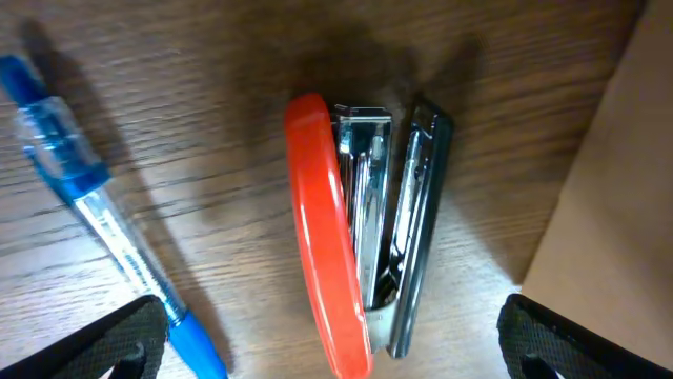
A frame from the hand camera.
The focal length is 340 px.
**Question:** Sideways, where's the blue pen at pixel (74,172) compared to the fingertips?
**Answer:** Left 67 mm

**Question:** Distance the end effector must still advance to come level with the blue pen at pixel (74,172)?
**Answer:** 9 mm

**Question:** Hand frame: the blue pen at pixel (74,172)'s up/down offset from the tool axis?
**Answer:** Up 38 mm

